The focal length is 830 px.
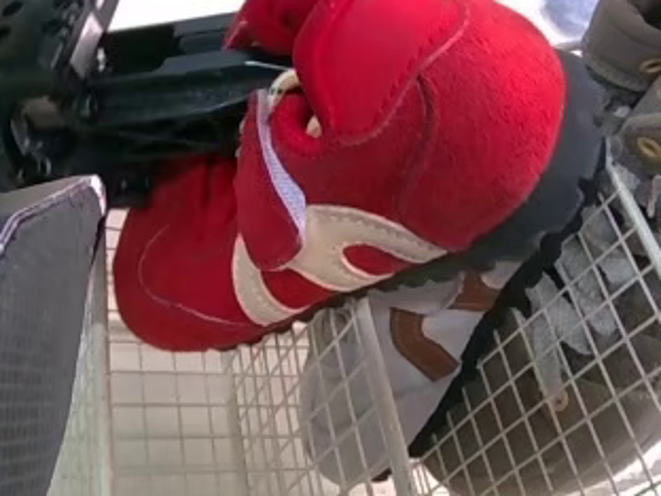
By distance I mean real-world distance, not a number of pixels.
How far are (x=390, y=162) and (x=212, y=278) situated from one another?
7.3cm

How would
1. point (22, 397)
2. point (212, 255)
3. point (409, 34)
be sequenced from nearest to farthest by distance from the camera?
point (22, 397) → point (409, 34) → point (212, 255)

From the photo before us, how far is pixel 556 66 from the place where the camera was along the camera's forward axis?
0.499ft

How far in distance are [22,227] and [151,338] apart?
0.496 ft

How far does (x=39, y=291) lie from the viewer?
81mm

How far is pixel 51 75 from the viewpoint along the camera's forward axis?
7.26 inches

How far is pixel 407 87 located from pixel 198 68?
0.070 m

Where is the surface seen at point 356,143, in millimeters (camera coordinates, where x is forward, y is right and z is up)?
(145, 4, 19)

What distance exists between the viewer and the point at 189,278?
207 mm

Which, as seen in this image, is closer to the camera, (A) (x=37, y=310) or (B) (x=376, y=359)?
(A) (x=37, y=310)

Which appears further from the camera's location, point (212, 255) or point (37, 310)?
point (212, 255)

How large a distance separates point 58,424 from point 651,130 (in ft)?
0.608

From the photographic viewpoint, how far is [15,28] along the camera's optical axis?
0.192 m

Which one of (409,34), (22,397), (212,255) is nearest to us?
(22,397)

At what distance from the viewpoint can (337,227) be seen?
16.0 centimetres

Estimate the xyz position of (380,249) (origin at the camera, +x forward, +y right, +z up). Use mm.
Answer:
(164, 9, 0)

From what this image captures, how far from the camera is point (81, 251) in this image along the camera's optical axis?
0.096 metres

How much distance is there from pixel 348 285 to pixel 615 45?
0.131 metres

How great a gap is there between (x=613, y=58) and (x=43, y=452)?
0.221m

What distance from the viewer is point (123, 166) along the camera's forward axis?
211 millimetres

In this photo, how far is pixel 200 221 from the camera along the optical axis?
0.205m

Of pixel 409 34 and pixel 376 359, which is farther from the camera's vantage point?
pixel 376 359

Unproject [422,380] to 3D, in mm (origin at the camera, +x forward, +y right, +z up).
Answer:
(259, 28, -40)
